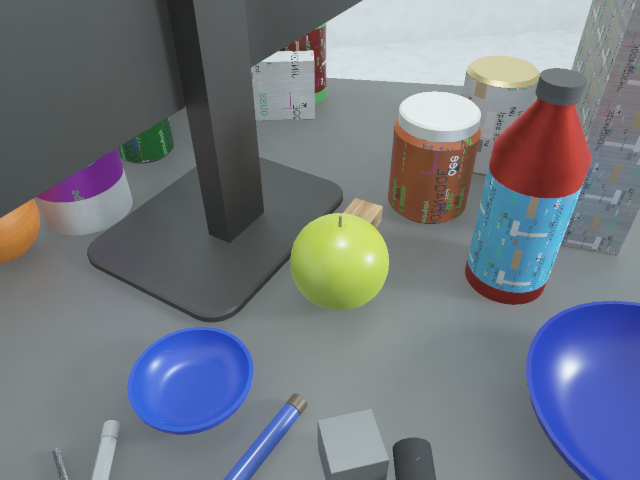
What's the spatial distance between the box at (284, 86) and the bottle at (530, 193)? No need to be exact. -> 15 in
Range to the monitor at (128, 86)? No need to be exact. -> 15 in
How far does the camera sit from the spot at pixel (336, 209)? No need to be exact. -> 22 in
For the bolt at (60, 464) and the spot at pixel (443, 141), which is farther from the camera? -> the spot at pixel (443, 141)
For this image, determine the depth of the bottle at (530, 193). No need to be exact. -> 15 in
